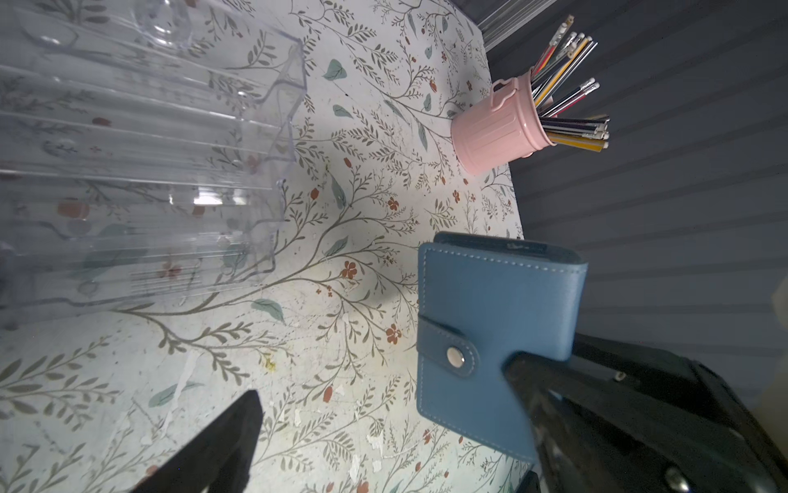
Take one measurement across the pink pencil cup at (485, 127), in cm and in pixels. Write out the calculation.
Actual size ≈ 11.1 cm
Endpoints: (451, 140), (535, 110)
Size in the image = √((535 - 451)² + (140 - 110)²) = 89 px
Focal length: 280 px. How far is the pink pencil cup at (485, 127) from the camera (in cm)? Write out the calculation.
Depth = focal length · actual size / size in the image = 280 · 11.1 / 89 = 34.9 cm
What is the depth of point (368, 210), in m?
0.274
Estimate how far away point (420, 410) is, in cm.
16.5
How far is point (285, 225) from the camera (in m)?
0.214
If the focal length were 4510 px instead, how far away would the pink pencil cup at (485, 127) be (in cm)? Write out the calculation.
Depth = focal length · actual size / size in the image = 4510 · 11.1 / 89 = 562.5 cm
